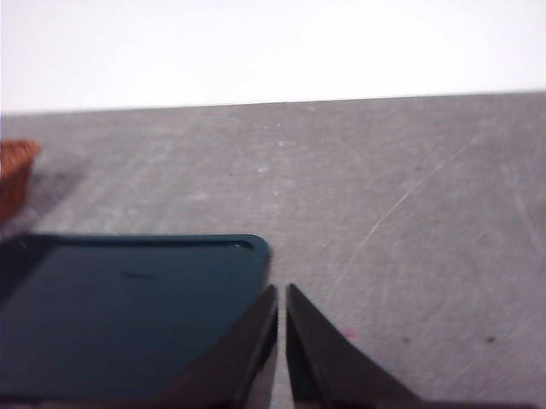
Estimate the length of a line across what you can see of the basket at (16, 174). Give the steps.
True size ≈ 8.5 cm
Edge pixels: (20, 139), (20, 210)
Apparent size = 210 − 139 = 71 px
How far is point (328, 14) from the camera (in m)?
0.638
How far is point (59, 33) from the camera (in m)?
0.689
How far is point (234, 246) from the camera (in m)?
0.354
